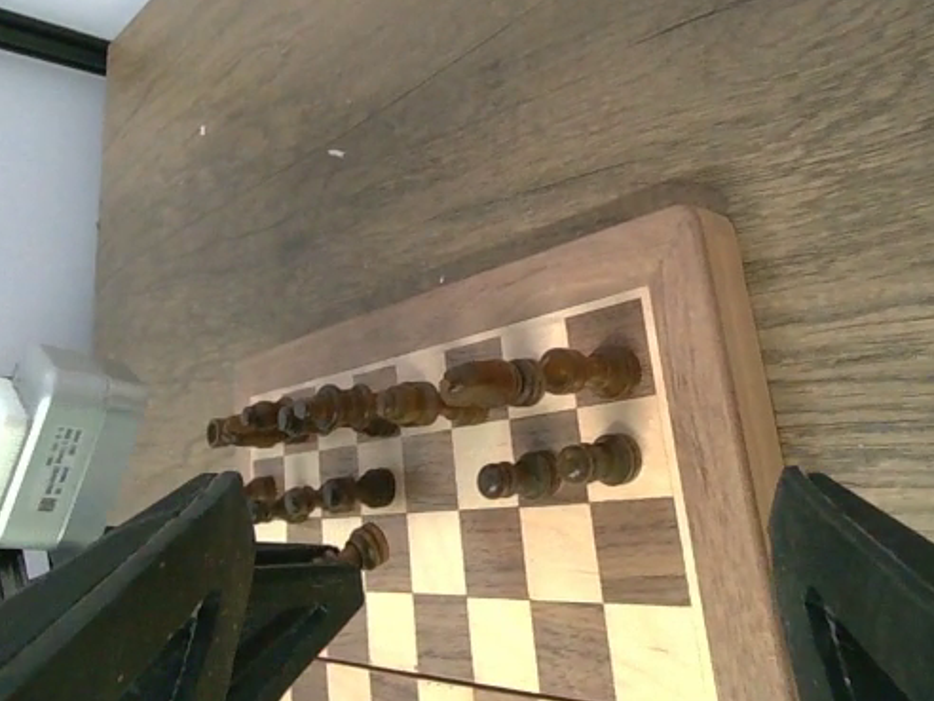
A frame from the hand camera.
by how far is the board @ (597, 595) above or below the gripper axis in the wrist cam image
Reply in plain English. A correction of 12.1cm down.
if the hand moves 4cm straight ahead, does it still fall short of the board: Yes
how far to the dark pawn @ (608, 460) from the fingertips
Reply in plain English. 13.0cm away.
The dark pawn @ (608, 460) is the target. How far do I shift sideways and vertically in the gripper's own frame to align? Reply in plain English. The gripper should go 3.0cm right and 7.6cm down.
